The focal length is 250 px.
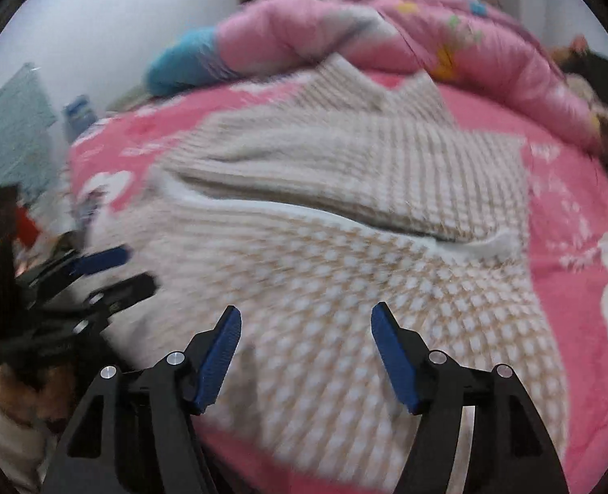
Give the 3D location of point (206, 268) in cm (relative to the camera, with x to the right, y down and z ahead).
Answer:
(-6.9, 1.5, 16.6)

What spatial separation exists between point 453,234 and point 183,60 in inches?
35.08

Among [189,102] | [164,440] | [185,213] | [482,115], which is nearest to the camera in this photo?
[164,440]

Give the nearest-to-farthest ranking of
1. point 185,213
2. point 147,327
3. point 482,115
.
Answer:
1. point 147,327
2. point 185,213
3. point 482,115

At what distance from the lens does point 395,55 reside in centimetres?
45.6

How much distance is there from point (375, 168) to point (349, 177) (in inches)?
1.03

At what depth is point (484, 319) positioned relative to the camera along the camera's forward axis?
0.391ft

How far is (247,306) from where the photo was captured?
0.14m

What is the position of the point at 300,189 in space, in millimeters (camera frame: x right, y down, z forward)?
(-2, -44, 187)

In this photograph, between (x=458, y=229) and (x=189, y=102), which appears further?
(x=189, y=102)

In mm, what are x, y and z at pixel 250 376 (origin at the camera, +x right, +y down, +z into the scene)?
(-29, 70, 120)

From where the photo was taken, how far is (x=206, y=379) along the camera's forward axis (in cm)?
6.9

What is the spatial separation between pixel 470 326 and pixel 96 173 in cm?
64.8

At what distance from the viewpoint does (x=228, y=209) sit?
0.636 feet

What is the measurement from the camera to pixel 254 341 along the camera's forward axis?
0.13m

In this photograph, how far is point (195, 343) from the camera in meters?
0.08

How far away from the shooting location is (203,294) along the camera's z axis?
0.15 meters

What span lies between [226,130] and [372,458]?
345mm

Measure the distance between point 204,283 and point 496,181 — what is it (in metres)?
0.25

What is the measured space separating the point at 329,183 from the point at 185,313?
0.14 m

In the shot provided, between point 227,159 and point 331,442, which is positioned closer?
point 331,442

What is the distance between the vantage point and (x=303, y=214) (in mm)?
173
